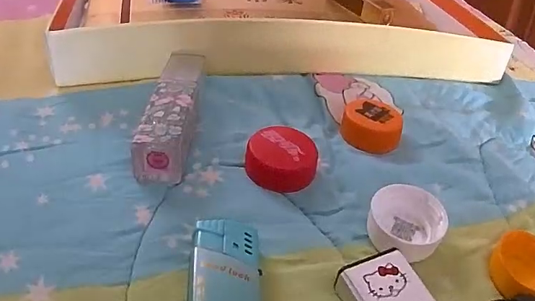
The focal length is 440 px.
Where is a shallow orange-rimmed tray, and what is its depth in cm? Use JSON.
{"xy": [280, 63], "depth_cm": 23.7}
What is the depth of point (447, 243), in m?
0.159
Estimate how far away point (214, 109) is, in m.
0.213
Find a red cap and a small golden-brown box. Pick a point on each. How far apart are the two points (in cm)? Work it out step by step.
Red cap: at (281, 158), depth ≈ 17.3 cm
Small golden-brown box: at (360, 1), depth ≈ 30.0 cm
Offset in the image plane ≈ 16.4 cm
Depth offset = 30.0 - 17.3 = 12.7 cm
Straight-line distance = sqrt(offset in the image plane^2 + depth offset^2) = sqrt(16.4^2 + 12.7^2) = 20.7 cm
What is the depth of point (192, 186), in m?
0.176
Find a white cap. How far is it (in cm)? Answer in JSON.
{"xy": [407, 214], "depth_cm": 15.7}
